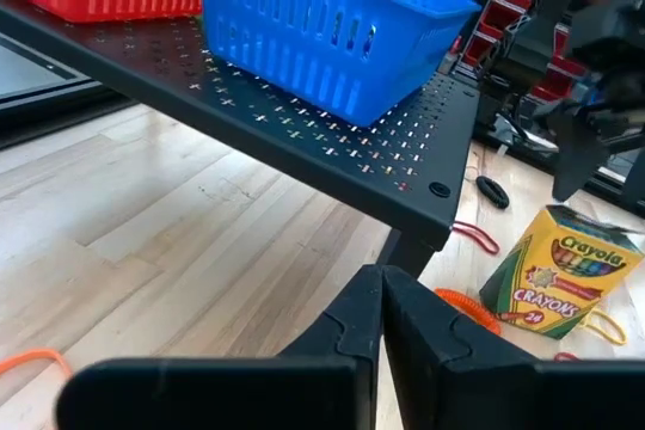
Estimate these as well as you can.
[request] gripper aperture needed for the crayon box?
[reply] 72mm
[request] What is the direct line distance between the blue basket at (349, 53) and the crayon box at (575, 255)?
[reply] 217mm
[request] What length does the crayon box have?
[reply] 102mm
[request] Of the blue basket and the crayon box, which is a longer way from the camera?
[reply] the crayon box
